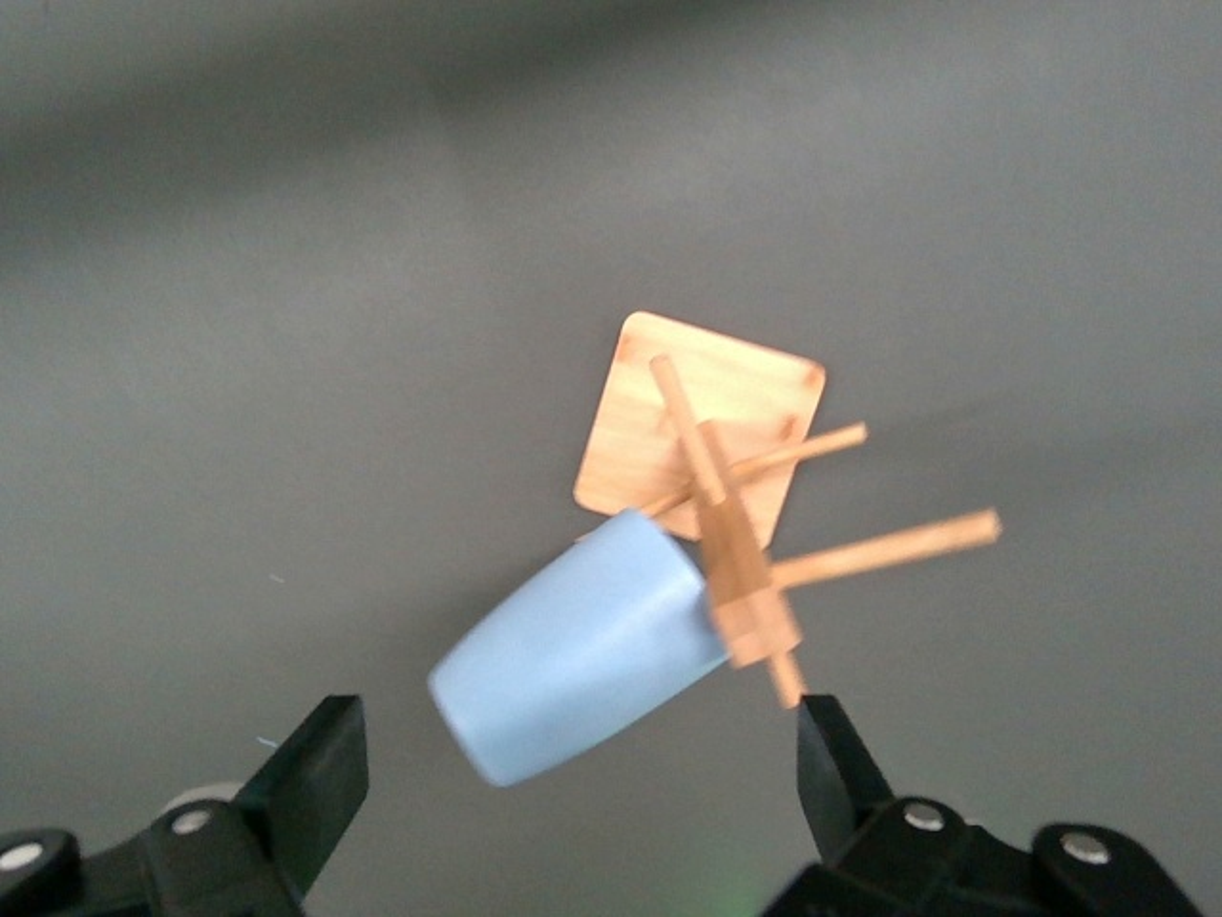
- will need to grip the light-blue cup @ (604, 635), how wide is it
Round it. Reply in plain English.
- The light-blue cup @ (604, 635) is approximately 7 centimetres in width.
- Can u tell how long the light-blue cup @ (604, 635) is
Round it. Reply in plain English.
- Physically, the light-blue cup @ (604, 635) is about 11 centimetres in length.
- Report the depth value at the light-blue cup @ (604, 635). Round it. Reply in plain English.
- The camera is separated from the light-blue cup @ (604, 635) by 28 centimetres.
